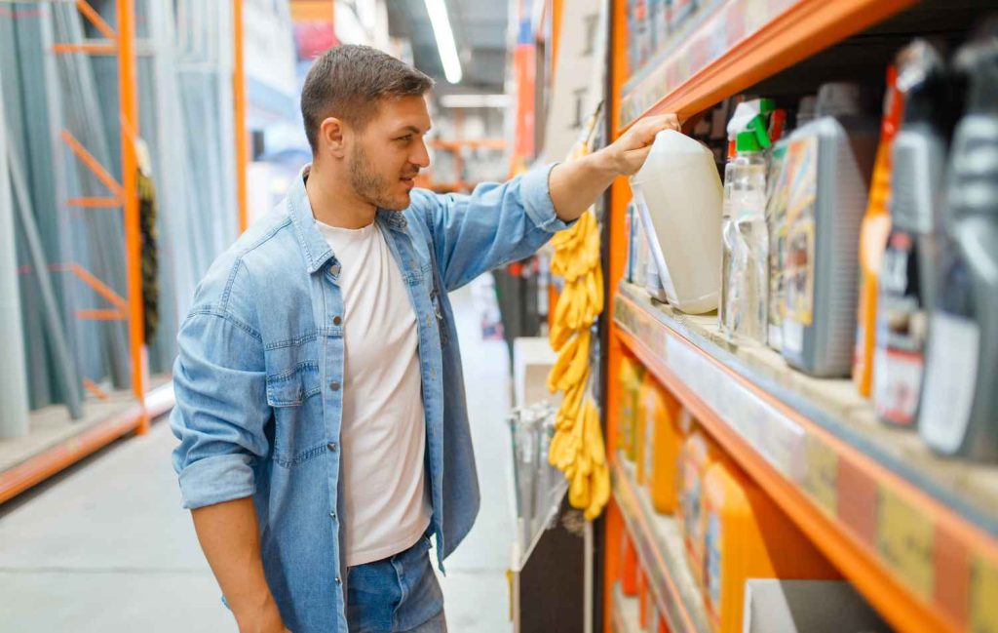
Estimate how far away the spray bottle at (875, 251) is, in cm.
66.9
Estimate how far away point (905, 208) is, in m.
0.581
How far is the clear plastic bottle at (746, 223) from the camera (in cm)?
103.9
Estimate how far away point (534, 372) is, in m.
3.176
